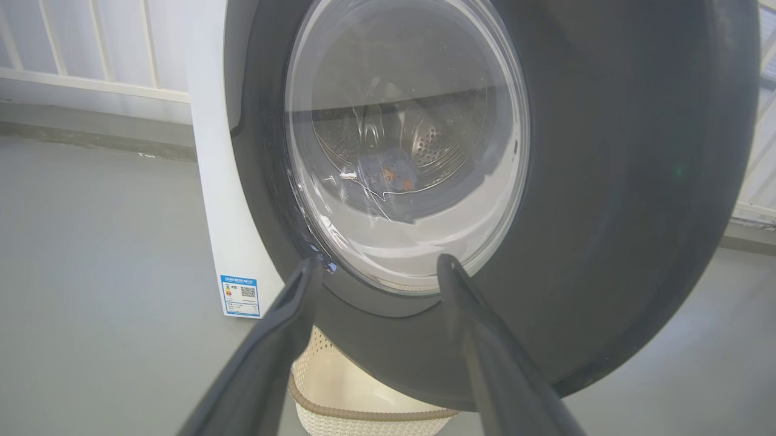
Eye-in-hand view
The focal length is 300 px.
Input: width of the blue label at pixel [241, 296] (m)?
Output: 0.068 m or so.
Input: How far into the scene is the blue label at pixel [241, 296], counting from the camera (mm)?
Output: That's 555 mm.
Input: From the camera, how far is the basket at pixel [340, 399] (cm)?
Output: About 50.7 cm.
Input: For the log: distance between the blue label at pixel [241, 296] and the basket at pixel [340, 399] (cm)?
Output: It's about 25.9 cm.
